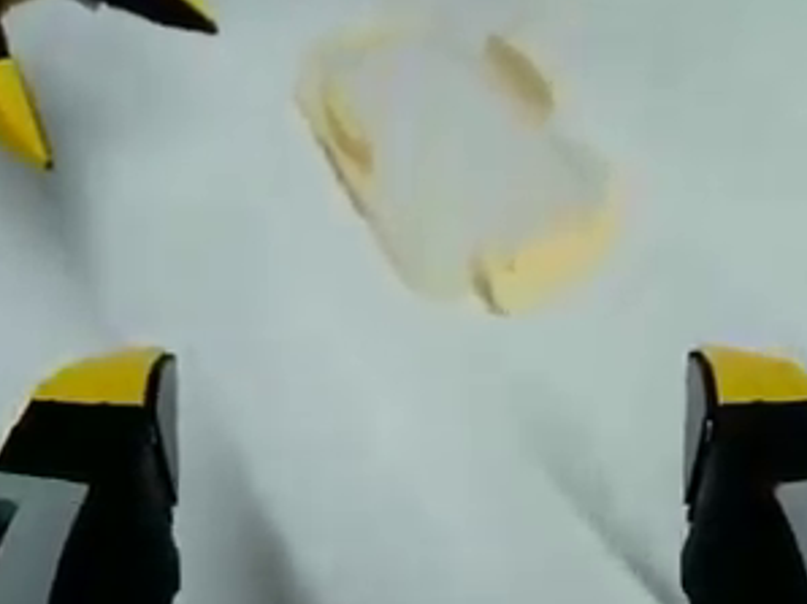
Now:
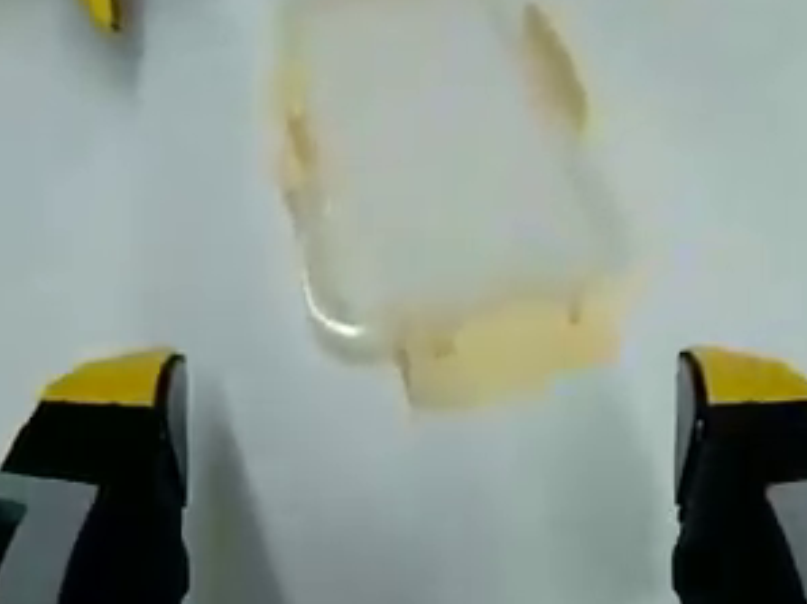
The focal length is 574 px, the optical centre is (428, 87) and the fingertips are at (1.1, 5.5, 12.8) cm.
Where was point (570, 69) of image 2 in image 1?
[532, 71]
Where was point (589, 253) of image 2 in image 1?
[575, 198]
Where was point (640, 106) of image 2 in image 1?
[597, 90]
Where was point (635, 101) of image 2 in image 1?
[592, 87]
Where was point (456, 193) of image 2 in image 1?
[477, 174]
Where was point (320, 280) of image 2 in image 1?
[393, 256]
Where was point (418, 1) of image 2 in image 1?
[402, 53]
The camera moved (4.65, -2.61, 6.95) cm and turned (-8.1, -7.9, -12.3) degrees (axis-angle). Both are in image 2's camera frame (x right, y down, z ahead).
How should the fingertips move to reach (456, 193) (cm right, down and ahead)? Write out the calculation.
Match in image 1: (477, 174)
Lens distortion: small
With the camera's turn undone = (477, 174) rotated by (8.1, 7.9, 12.3) degrees = (545, 111)
Parallax in x = 545 - 456 = 89 px
Pixels from centre = 545 - 428 = 117 px
Depth = (focal length * move right - pixels from centre * move ahead) / parallax = (574 * 4.65 - 117 * 6.95) / 89 = (2669.1 - 813.15) / 89 = 1855.95 / 89 = 20.9 cm
Right of the camera = (x - centre x) * depth / focal length = (456 - 428) * 20.9 / 574 = 1.0 cm
Down from the camera = (y - centre y) * depth / focal length = (193 - 87) * 20.9 / 574 = 3.9 cm
Offset = (right, down, depth) - fingertips = (1.0, 3.9, 20.9) - (1.1, 5.5, 12.8) = (-0.1, -1.6, 8.1) cm
Between the fingers? no
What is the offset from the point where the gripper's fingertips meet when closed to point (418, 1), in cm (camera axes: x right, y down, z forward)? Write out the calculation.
Match in image 1: (402, 53)
Lens distortion: small
With the camera's turn undone = (402, 53) rotated by (8.1, 7.9, 12.3) degrees = (498, -26)
Parallax in x = 498 - 418 = 80 px
Pixels from centre = 498 - 428 = 70 px
Depth = (focal length * move right - pixels from centre * move ahead) / parallax = (574 * 4.65 - 70 * 6.95) / 80 = (2669.1 - 486.5) / 80 = 2182.6 / 80 = 27.3 cm
Right of the camera = (x - centre x) * depth / focal length = (418 - 428) * 27.3 / 574 = -0.5 cm
Down from the camera = (y - centre y) * depth / focal length = (1 - 87) * 27.3 / 574 = -4.1 cm
Offset = (right, down, depth) - fingertips = (-0.5, -4.1, 27.3) - (1.1, 5.5, 12.8) = (-1.6, -9.6, 14.5) cm
Between the fingers? no
